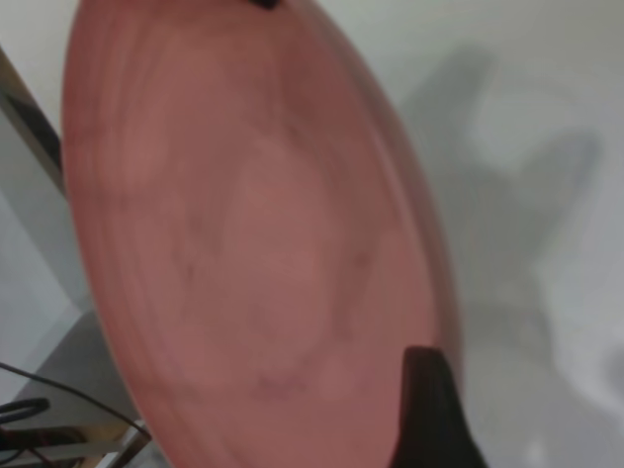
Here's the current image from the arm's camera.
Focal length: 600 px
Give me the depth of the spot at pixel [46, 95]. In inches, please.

19.9 inches

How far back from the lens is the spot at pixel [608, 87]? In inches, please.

12.5 inches

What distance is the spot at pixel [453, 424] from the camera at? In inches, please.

3.7 inches

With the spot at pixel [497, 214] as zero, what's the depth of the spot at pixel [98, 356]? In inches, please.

26.9 inches

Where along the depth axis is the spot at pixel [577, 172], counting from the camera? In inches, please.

12.4 inches

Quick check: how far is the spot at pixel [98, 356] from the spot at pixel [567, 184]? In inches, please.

34.7 inches

